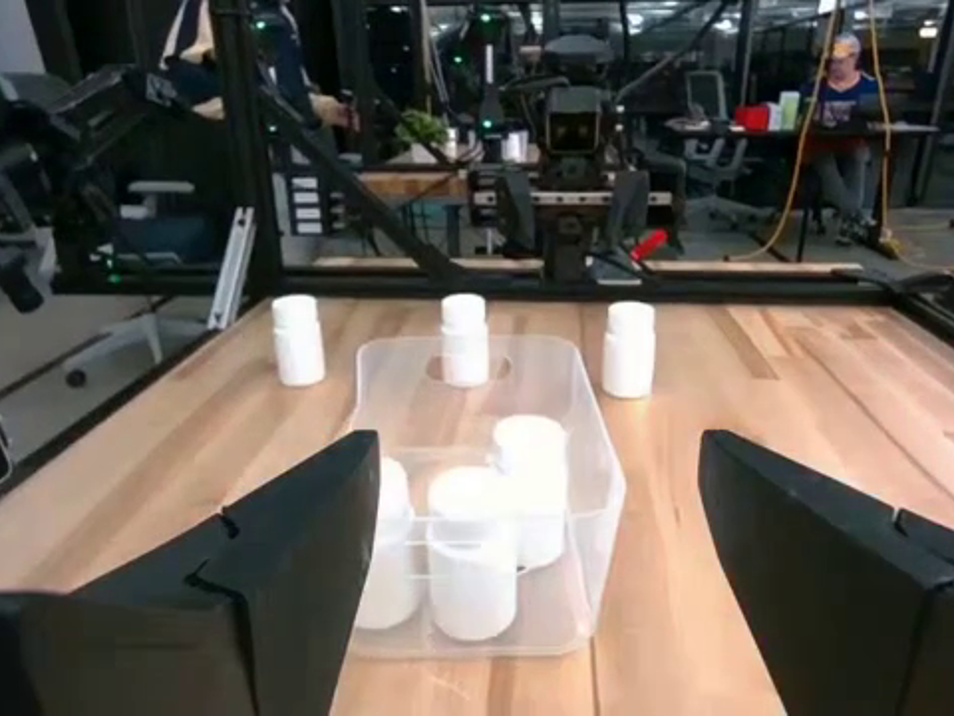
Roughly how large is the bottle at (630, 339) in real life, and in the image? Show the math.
Physical size: about 7.5 cm
Endpoints: (627, 398), (632, 303)
Size in pixels = sqrt((632 - 627)^2 + (398 - 303)^2) = 95 px
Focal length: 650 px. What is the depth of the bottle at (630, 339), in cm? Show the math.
Depth = focal length * physical size / size in pixels = 650 * 7.5 / 95 = 51.3 cm
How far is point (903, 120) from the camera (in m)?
3.35
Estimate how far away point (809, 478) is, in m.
0.09
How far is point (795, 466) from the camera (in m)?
0.09
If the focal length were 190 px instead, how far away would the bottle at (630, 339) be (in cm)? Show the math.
Depth = focal length * physical size / size in pixels = 190 * 7.5 / 95 = 15.0 cm
